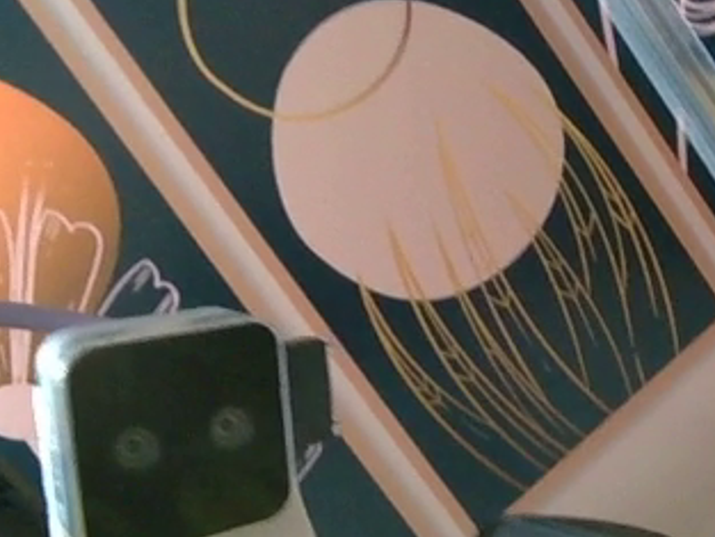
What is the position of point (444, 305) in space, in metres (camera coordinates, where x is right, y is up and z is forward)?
(0.073, -0.030, 0.749)

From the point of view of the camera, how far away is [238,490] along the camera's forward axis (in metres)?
0.179

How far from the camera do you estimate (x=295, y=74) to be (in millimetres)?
735

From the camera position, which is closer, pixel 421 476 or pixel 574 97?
pixel 421 476

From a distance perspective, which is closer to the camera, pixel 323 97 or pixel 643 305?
pixel 323 97

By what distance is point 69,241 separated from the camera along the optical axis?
0.682m

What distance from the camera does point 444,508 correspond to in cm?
73.0

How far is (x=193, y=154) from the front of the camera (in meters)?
0.710

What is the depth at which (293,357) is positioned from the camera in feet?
0.628

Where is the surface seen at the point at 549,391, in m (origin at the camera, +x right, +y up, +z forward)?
(0.165, -0.106, 0.762)

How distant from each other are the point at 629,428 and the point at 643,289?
4.91 inches

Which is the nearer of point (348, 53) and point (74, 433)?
point (74, 433)

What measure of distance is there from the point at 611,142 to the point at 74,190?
45.3 cm

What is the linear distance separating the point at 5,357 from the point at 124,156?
16.8 centimetres

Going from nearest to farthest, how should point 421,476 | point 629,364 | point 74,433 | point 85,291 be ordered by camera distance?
1. point 74,433
2. point 85,291
3. point 421,476
4. point 629,364

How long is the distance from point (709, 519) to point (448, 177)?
38.1 cm

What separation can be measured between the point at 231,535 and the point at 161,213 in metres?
0.542

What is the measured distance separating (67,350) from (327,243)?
1.858ft

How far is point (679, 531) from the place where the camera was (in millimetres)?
766

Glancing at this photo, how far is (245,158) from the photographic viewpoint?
0.720 meters

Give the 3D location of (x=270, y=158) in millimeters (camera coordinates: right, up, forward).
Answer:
(-67, 87, 725)

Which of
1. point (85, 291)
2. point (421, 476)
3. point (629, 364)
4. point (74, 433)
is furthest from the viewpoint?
point (629, 364)

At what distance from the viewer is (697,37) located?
78.7cm
